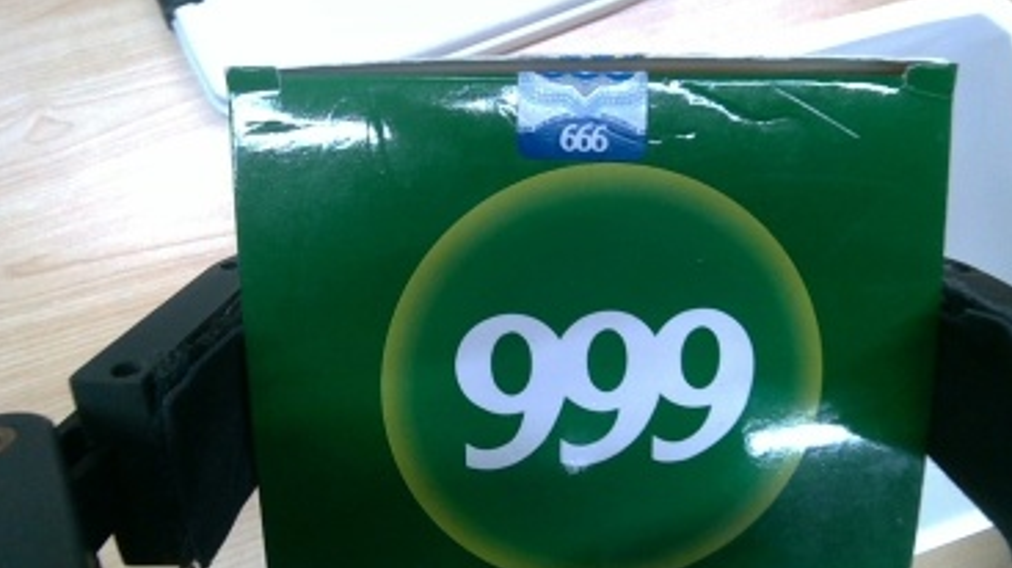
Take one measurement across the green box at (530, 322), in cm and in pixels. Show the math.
Real size ≈ 8.5 cm
Opposite edges: (248, 321), (934, 325)
Size in the image = sqrt((934 - 248)^2 + (325 - 321)^2) = 686 px
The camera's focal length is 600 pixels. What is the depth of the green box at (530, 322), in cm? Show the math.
Distance = focal length * real size / size in the image = 600 * 8.5 / 686 = 7.4 cm
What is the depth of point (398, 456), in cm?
7.3
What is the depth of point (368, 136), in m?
0.067
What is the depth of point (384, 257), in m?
0.069
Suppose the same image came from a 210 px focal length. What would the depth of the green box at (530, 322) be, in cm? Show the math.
Distance = focal length * real size / size in the image = 210 * 8.5 / 686 = 2.6 cm
